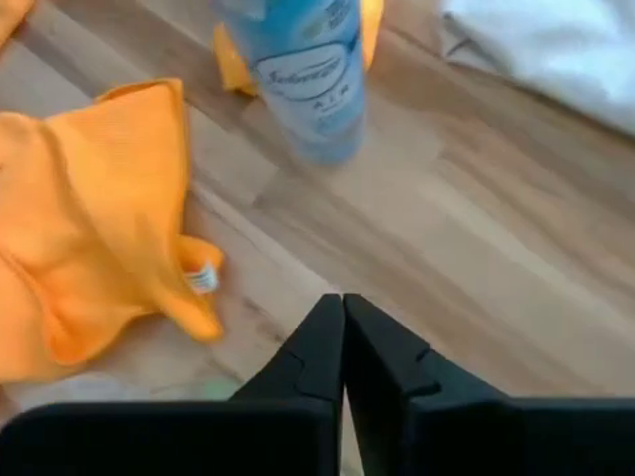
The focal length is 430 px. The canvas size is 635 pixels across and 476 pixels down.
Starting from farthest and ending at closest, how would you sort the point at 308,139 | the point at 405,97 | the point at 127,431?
the point at 405,97 → the point at 308,139 → the point at 127,431

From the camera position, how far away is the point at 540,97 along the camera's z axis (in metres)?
0.30

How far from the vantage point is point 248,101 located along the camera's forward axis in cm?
32.7

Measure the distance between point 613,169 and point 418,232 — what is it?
0.13m

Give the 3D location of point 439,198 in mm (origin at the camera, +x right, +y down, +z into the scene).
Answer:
(84, -27, 298)

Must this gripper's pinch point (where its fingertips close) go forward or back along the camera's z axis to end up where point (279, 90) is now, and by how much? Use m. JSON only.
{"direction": "forward", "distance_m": 0.087}

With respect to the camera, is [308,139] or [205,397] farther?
[205,397]

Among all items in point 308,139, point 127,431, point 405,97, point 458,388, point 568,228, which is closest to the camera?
point 127,431

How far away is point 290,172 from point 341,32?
15.4 cm

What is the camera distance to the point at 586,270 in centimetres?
28.0

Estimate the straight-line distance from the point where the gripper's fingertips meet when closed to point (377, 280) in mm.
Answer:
191

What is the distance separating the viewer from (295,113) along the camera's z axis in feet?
0.72

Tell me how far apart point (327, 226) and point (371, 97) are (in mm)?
101

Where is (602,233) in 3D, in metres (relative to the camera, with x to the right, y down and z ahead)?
(0.185, -0.003, 0.281)

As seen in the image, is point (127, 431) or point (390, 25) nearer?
point (127, 431)

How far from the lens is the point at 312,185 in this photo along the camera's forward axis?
31.2cm

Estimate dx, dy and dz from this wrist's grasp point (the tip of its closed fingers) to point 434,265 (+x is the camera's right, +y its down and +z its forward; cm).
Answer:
(7.2, 0.0, 18.4)

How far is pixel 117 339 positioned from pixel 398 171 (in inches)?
9.51

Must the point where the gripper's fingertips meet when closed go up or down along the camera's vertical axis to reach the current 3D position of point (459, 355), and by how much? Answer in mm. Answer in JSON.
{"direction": "down", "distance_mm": 58}

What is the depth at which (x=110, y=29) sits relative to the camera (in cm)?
35.2

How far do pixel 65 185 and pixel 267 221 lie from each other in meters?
0.15

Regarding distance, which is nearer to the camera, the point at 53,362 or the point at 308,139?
the point at 308,139

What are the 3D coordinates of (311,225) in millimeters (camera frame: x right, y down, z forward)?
(-4, -9, 308)

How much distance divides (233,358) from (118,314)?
8.7cm

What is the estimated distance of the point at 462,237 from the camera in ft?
0.96

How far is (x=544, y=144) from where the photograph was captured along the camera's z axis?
0.29 metres

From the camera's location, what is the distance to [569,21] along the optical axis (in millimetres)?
269
